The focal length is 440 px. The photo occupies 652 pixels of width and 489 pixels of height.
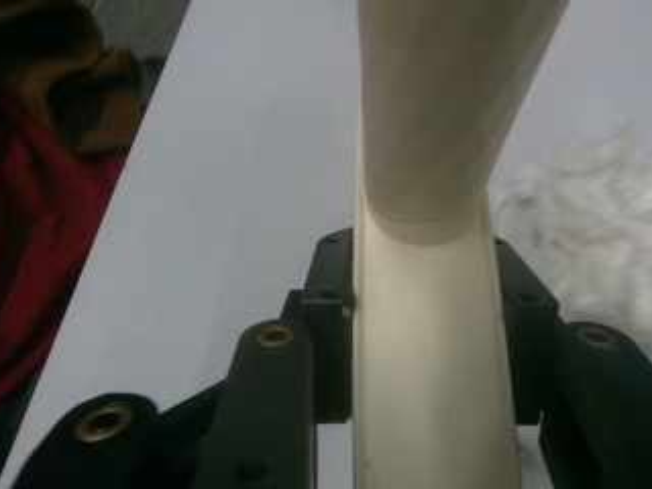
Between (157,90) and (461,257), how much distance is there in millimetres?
223

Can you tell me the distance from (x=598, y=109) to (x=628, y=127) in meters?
0.019

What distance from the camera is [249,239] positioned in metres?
0.209

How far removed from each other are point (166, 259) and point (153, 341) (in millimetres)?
37

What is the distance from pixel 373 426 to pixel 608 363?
36 mm

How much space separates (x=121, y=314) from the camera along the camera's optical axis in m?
0.197

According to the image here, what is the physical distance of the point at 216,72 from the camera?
0.839ft

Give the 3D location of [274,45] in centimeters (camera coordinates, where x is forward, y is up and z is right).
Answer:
(26.4, 11.7, -3.0)

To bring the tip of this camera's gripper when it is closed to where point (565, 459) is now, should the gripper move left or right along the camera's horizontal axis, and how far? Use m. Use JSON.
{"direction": "right", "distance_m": 0.017}

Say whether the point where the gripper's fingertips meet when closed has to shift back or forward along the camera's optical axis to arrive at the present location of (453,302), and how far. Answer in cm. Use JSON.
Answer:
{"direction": "back", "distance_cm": 3.3}

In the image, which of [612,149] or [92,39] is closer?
[612,149]

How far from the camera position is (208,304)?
196 millimetres

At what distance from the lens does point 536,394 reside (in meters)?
0.074

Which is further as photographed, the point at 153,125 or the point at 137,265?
the point at 153,125

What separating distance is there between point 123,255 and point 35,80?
0.584ft

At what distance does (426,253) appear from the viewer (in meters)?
0.083

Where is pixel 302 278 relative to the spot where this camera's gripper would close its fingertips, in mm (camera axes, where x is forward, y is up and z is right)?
(88, -9, -29)

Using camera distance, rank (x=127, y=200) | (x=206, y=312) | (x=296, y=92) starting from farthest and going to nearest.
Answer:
(x=296, y=92)
(x=127, y=200)
(x=206, y=312)

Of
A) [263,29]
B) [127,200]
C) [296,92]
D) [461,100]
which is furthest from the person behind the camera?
[263,29]

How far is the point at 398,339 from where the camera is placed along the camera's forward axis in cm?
7.6

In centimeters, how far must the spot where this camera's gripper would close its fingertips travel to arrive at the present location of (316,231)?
10.2

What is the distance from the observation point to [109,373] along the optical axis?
0.186m

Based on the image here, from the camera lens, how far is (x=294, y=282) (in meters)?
0.199

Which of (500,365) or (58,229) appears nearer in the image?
(500,365)

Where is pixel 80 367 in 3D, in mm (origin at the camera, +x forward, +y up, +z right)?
(188, -50, -99)

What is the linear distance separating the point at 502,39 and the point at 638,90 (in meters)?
0.265

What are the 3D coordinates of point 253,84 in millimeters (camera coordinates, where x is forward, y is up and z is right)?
(251, 89, -40)
